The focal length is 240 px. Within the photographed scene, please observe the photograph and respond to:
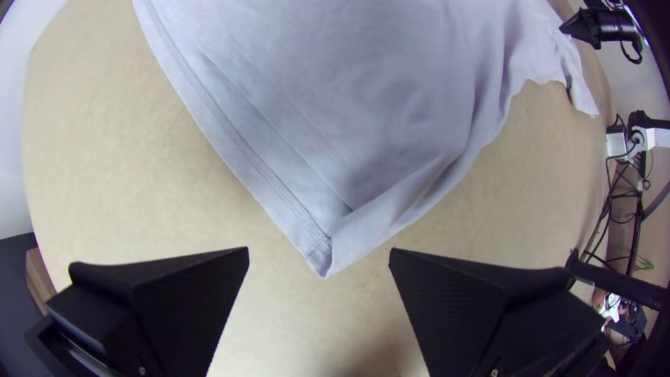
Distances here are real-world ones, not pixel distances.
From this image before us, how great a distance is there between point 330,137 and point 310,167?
0.90 inches

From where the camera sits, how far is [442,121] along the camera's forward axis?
0.519 feet

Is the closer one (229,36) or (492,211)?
(229,36)

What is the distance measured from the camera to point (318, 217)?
15.3 centimetres

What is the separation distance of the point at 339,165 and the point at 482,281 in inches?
4.55

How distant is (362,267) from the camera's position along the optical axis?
0.515ft

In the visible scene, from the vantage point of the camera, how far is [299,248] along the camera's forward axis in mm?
152

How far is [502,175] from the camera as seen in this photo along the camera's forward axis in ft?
0.548

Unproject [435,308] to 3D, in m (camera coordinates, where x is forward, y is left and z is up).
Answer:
(0.069, -0.040, -0.040)

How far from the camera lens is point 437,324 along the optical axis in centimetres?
6.6

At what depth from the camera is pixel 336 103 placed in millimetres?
151

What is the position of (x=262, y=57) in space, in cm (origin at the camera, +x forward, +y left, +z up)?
(14.4, 3.9, 9.2)

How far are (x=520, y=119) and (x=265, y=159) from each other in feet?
0.788

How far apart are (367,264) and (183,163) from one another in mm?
142

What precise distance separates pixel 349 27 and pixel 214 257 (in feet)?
0.570

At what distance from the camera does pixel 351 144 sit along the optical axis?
0.153m

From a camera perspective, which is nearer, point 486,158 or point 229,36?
point 229,36

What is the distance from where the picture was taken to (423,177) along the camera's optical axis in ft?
0.504

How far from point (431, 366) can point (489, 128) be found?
0.608 feet

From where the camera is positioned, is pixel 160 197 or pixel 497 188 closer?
pixel 160 197

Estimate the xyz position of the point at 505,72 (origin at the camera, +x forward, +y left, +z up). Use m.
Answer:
(0.163, -0.185, 0.119)
